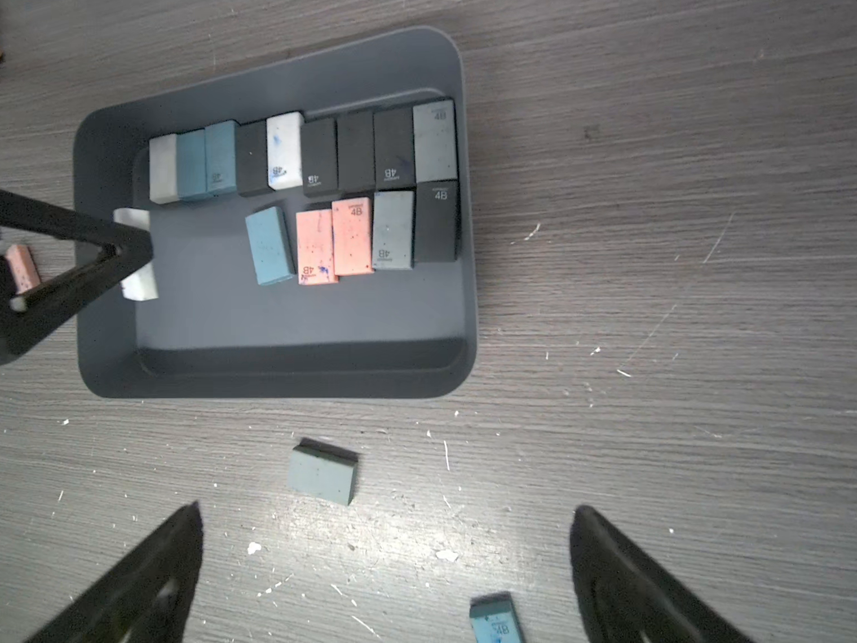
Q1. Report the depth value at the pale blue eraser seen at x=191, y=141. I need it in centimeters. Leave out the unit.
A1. 27.5

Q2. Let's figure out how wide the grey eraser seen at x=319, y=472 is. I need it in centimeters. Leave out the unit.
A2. 2.7

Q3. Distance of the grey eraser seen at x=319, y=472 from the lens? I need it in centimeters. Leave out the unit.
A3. 24.9

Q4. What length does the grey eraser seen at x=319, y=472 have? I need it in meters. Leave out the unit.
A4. 0.044

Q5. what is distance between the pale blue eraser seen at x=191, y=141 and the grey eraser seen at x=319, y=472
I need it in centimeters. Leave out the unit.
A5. 23.6

